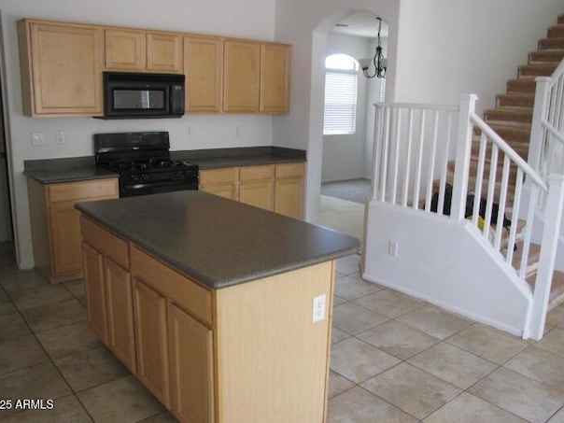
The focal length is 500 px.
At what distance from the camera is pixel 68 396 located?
267 cm

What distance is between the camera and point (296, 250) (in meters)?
2.17

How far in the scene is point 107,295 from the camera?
2842mm

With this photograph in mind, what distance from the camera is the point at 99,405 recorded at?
8.49 ft

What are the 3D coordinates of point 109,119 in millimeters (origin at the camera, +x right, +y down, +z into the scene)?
(-1641, -872, 4802)

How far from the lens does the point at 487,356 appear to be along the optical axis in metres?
3.21

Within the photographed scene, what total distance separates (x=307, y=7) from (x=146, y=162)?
8.00 ft

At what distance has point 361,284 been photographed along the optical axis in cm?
441

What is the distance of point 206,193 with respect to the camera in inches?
134

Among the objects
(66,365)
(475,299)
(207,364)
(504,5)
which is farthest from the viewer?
(504,5)

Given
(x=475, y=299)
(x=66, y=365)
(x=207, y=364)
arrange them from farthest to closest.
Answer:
(x=475, y=299) → (x=66, y=365) → (x=207, y=364)

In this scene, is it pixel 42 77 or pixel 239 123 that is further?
pixel 239 123

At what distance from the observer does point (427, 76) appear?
16.0ft

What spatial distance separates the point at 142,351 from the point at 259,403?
0.77 meters

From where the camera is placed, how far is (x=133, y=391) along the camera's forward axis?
8.91ft

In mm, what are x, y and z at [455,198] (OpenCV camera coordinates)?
(1281, -97, 3735)

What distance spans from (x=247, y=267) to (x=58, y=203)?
2.72 m

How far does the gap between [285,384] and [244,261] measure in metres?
0.59

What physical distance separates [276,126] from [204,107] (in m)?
1.19

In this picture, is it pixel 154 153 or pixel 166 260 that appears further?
pixel 154 153

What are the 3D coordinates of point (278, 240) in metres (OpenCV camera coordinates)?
(-0.02, 0.13, 2.33)

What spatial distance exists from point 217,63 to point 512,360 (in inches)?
149

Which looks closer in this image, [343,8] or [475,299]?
[475,299]
